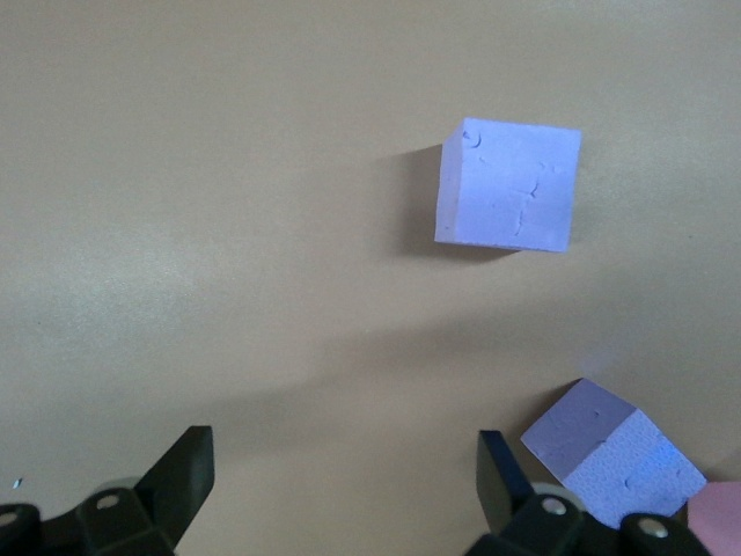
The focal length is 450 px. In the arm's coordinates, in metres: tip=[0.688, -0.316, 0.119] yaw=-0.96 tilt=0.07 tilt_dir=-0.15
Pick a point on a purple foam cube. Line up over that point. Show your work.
Purple foam cube: pixel (595, 440)
Spot straight below the gripper: (349, 373)
Gap right in the picture: about 0.132 m
Gap up in the picture: about -0.028 m
Picture right, in the arm's axes = (cos(yaw), sin(yaw)) = (cos(-0.96), sin(-0.96)) = (0.574, -0.819)
Picture up, in the arm's axes = (-sin(yaw), cos(yaw)) = (0.819, 0.574)
Move = gap right * picture right + gap up * picture up = 0.132 * (0.574, -0.819) + (-0.028) * (0.819, 0.574) = (0.053, -0.124) m
New position = tip + move = (0.688, -0.316) + (0.053, -0.124) = (0.741, -0.440) m
Distance to move = sqrt(0.053^2 + (-0.124)^2) = 0.135 m
Lined up already (within 0.02 m)? 0.135 >= 0.02, so no
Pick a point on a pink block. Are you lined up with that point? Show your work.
Pink block: pixel (713, 510)
Spot straight below the gripper: (349, 373)
Gap right in the picture: about 0.246 m
Gap up in the picture: about -0.102 m
Picture right, in the arm's axes = (cos(yaw), sin(yaw)) = (cos(-0.96), sin(-0.96)) = (0.574, -0.819)
Picture up, in the arm's axes = (-sin(yaw), cos(yaw)) = (0.819, 0.574)
Move = gap right * picture right + gap up * picture up = 0.246 * (0.574, -0.819) + (-0.102) * (0.819, 0.574) = (0.058, -0.260) m
New position = tip + move = (0.688, -0.316) + (0.058, -0.260) = (0.746, -0.576) m
Distance to move = sqrt(0.058^2 + (-0.260)^2) = 0.266 m
Lined up (within 0.02 m)? 0.266 >= 0.02, so no
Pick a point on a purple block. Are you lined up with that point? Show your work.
Purple block: pixel (507, 174)
Spot straight below the gripper: (349, 373)
Gap right in the picture: about 0.081 m
Gap up in the picture: about 0.113 m
Picture right, in the arm's axes = (cos(yaw), sin(yaw)) = (cos(-0.96), sin(-0.96)) = (0.574, -0.819)
Picture up, in the arm's axes = (-sin(yaw), cos(yaw)) = (0.819, 0.574)
Move = gap right * picture right + gap up * picture up = 0.081 * (0.574, -0.819) + 0.113 * (0.819, 0.574) = (0.139, -0.001) m
New position = tip + move = (0.688, -0.316) + (0.139, -0.001) = (0.827, -0.317) m
Distance to move = sqrt(0.139^2 + (-0.001)^2) = 0.139 m
Lined up (within 0.02 m)? 0.139 >= 0.02, so no
